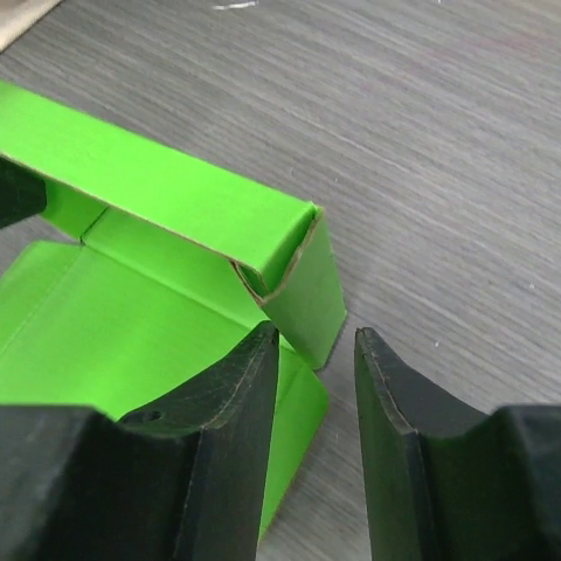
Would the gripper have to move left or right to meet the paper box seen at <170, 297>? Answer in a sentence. The side of the gripper that the paper box seen at <170, 297> is on is the left.
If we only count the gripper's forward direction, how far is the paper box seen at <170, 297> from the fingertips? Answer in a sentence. Ignoring sideways offset, the paper box seen at <170, 297> is ahead of the fingertips along the approach axis by 1.3 in.
